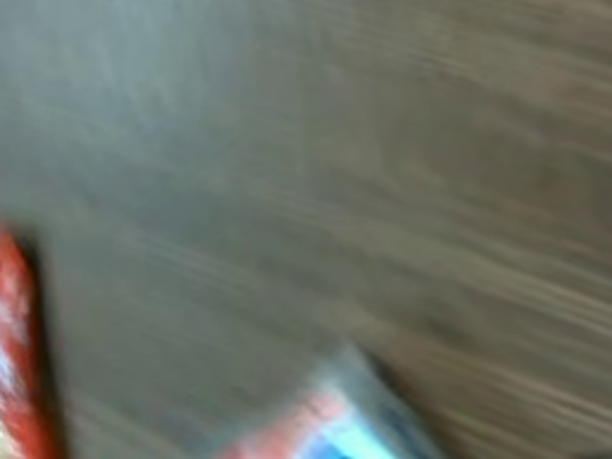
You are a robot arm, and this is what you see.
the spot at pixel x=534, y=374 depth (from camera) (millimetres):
167
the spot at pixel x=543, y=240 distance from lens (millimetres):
164
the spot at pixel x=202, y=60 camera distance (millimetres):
176
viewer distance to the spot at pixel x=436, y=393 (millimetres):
172
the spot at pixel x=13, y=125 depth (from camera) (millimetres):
188
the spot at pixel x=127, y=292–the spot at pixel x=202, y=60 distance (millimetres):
58
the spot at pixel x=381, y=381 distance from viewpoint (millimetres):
174
